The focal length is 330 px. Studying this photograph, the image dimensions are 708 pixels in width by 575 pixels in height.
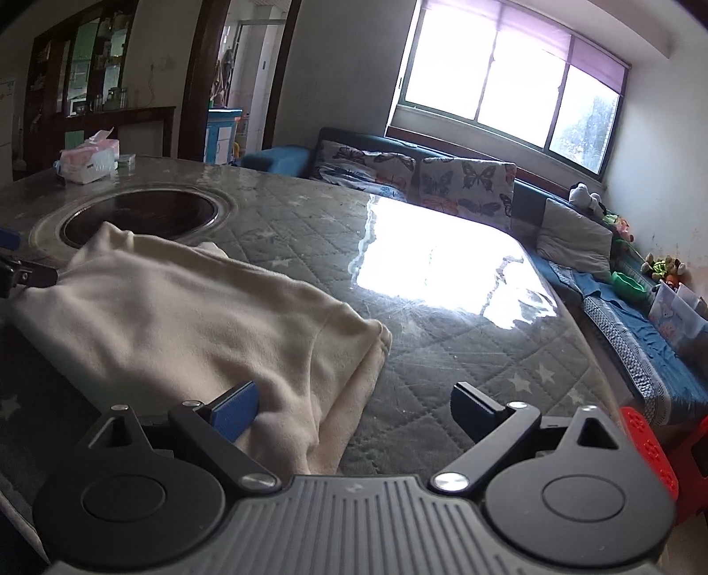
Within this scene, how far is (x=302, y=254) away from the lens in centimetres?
34.1

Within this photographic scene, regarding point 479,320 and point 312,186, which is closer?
point 479,320

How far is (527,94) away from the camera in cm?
210.9

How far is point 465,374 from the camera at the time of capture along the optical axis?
0.235m

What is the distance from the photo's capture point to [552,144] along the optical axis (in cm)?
227.9

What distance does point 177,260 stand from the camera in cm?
24.0

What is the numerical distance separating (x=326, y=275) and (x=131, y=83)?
10.220 feet

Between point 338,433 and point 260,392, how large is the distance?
0.153 feet

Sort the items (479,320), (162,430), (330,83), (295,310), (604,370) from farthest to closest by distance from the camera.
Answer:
(330,83) > (604,370) > (479,320) > (295,310) > (162,430)

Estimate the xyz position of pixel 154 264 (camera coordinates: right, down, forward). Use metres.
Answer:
(-0.159, -0.034, 0.225)

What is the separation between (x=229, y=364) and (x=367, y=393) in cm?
8.0

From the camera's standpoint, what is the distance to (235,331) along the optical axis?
18.6 cm

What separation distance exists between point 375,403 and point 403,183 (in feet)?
6.143

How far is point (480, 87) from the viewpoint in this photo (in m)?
2.191

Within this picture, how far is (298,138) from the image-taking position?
2.034 meters

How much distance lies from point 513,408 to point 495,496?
4.6cm

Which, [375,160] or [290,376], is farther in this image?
[375,160]

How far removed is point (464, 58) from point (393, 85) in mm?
1010

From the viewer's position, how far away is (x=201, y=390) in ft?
0.467

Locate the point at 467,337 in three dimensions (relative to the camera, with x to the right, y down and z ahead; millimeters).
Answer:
(100, 26, 278)

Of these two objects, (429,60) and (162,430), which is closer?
(162,430)

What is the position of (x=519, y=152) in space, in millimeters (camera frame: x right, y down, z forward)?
(1394, -1306, 2299)

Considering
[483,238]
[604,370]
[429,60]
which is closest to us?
[483,238]
